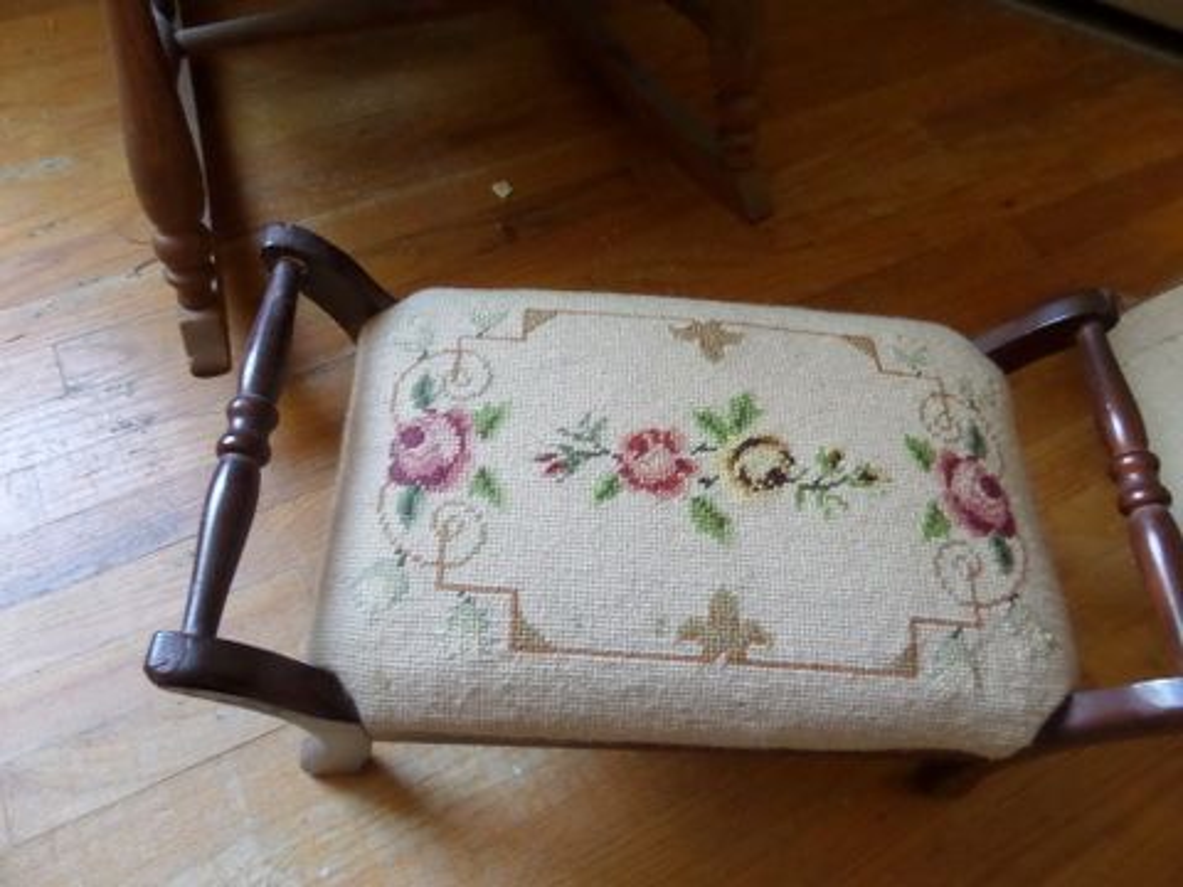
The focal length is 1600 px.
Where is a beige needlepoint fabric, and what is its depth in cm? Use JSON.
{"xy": [688, 533], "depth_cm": 89.8}
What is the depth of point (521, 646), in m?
0.868
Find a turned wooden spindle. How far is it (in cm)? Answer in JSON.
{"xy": [242, 454], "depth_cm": 91.4}
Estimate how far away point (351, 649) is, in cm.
87.8
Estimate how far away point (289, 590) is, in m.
1.184
